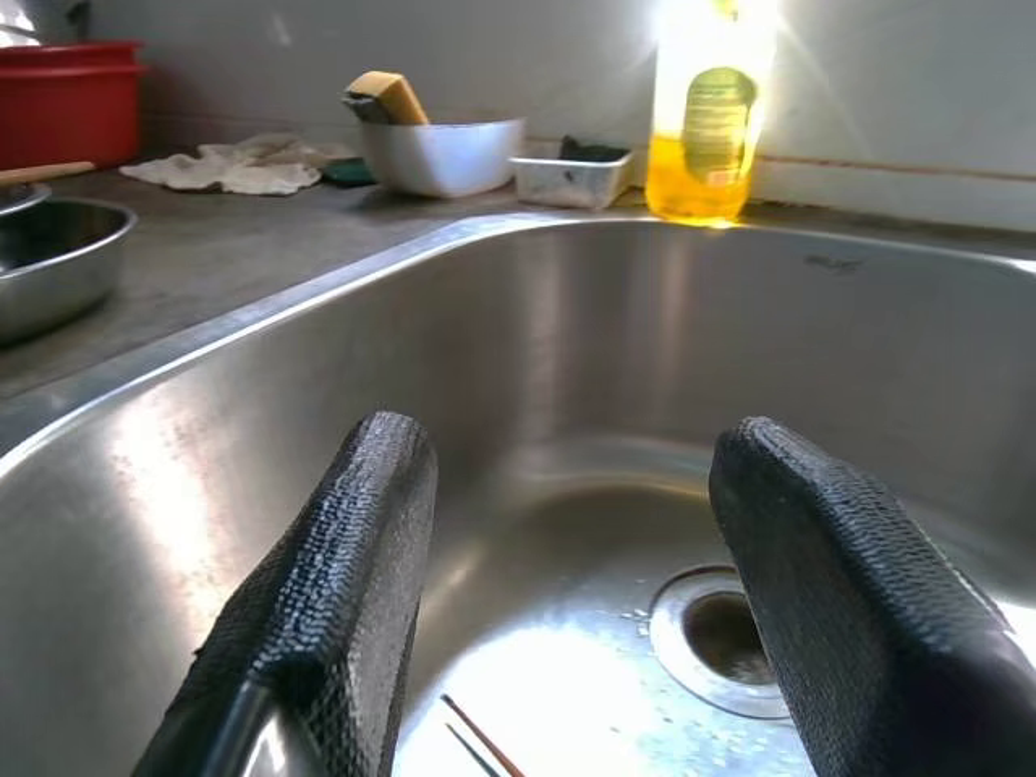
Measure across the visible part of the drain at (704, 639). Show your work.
Actual size ≈ 8.9 cm
Edge pixels: (681, 575), (732, 713)
Size in the image = √((732 - 681)² + (713 - 575)²) = 147 px
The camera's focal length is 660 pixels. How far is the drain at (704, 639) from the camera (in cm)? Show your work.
Depth = focal length · actual size / size in the image = 660 · 8.9 / 147 = 40.0 cm
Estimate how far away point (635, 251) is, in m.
0.443
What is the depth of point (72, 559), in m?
0.207
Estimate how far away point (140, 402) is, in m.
0.233
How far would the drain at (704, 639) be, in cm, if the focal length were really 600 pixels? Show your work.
Depth = focal length · actual size / size in the image = 600 · 8.9 / 147 = 36.3 cm
